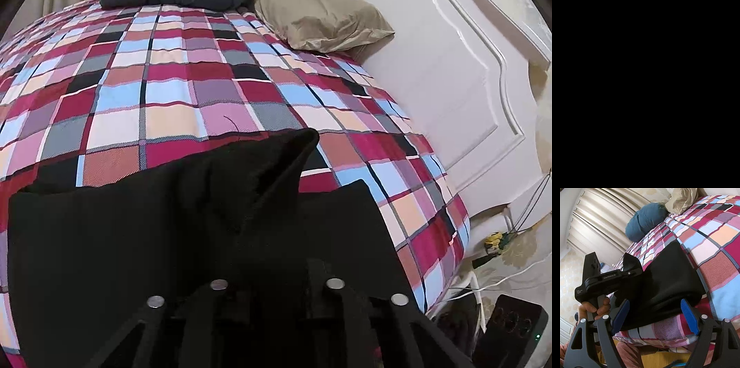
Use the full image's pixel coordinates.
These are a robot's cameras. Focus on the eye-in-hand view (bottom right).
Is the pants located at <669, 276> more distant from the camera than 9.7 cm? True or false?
True
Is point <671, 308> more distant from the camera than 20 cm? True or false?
False
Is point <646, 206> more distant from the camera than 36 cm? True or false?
True
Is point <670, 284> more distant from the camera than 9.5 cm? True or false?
True
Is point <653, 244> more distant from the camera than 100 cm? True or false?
False
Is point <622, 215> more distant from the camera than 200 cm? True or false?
False
